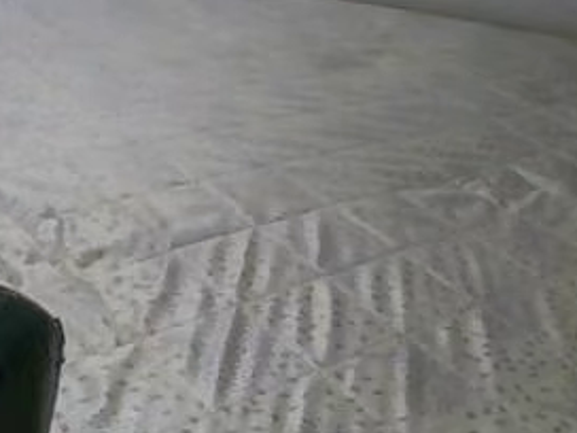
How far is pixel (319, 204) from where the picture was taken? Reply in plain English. The photo places pixel (319, 204) at a depth of 35.4 in.
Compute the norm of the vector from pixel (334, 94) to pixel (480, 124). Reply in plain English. The 3D distance between pixel (334, 94) and pixel (480, 124) comes to 7.7 in.
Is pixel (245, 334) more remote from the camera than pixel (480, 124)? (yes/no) No.
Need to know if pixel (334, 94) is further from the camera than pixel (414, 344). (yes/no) Yes.
